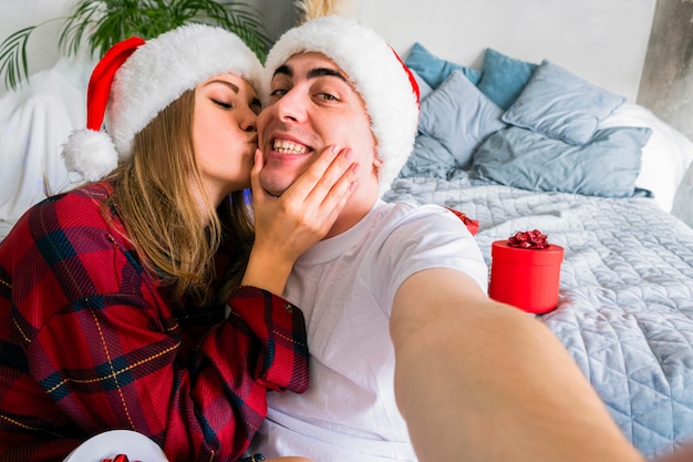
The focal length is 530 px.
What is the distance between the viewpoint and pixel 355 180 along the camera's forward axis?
1.03m

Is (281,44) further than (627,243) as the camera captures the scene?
No

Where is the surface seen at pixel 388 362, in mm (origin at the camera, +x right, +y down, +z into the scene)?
(63, 199, 802)

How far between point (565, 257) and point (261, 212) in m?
1.17

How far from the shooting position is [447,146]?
3.07 m

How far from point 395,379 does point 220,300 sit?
76 centimetres

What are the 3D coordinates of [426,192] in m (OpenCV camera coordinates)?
(0.39, -0.19, 2.55)

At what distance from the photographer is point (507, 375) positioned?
1.23 feet

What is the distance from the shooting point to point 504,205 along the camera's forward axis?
238 centimetres

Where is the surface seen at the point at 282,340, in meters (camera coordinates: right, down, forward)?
(-0.10, 0.18, 0.86)

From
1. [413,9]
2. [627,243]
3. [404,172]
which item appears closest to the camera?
[627,243]

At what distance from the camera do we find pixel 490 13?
135 inches

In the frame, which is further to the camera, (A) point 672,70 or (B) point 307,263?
(A) point 672,70

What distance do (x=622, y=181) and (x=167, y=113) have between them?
7.56 ft

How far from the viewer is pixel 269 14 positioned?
369cm

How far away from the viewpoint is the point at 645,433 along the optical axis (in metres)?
1.05

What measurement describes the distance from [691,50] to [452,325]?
3030 mm

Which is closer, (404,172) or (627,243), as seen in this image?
(627,243)

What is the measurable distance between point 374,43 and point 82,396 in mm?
873

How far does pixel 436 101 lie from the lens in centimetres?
313

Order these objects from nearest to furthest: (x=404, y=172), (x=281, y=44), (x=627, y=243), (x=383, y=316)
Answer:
1. (x=383, y=316)
2. (x=281, y=44)
3. (x=627, y=243)
4. (x=404, y=172)

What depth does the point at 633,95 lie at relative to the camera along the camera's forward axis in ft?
11.1

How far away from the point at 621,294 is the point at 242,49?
3.83 feet
